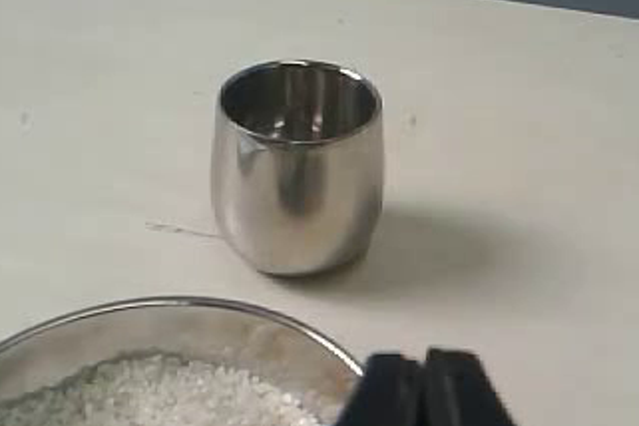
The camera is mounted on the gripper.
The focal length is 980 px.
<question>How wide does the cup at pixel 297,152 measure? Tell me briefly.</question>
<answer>The cup at pixel 297,152: about 6.9 centimetres.</answer>
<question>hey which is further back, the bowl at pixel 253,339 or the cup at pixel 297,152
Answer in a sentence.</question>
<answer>It would be the cup.</answer>
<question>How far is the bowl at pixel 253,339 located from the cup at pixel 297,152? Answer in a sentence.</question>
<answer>I get 8.6 centimetres.</answer>
